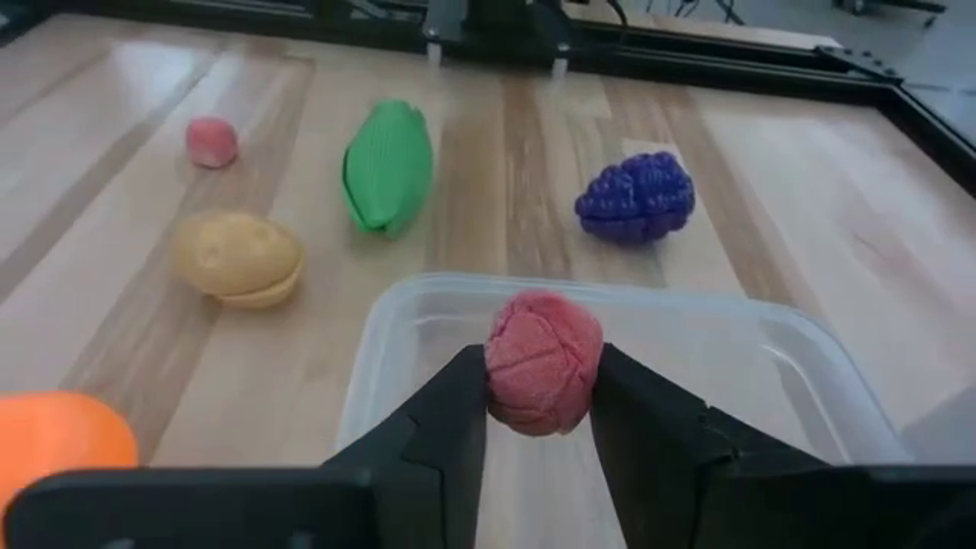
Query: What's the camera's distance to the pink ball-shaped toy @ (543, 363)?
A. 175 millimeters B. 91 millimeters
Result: B. 91 millimeters
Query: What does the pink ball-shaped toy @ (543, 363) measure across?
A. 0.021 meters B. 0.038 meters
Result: A. 0.021 meters
